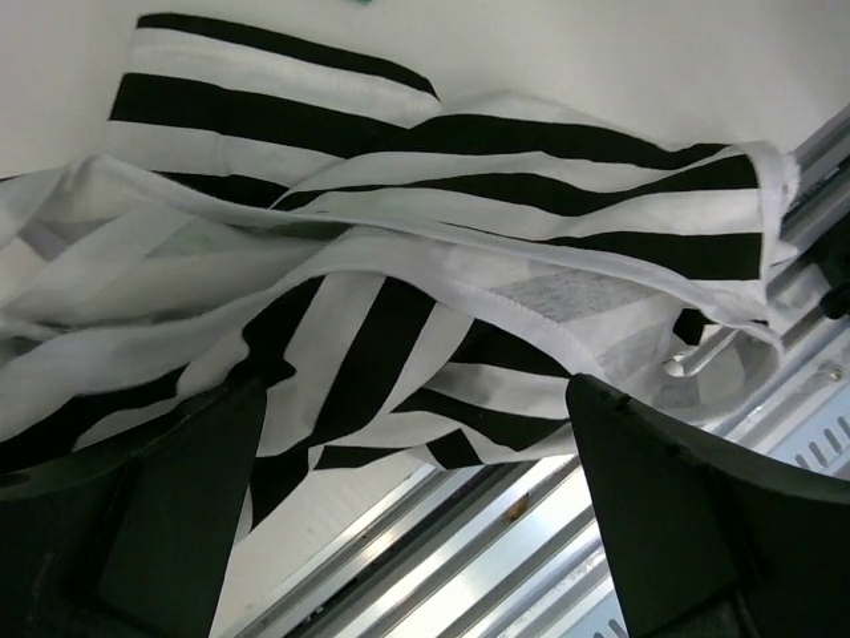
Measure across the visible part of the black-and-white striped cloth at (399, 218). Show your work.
Physical size ≈ 18.0 cm
Edges: (351, 466), (427, 81)
Size in pixels = √((427 - 351)² + (466 - 81)²) = 392 px
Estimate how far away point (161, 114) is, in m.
0.219
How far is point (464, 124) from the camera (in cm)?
23.1
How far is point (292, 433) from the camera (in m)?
0.165
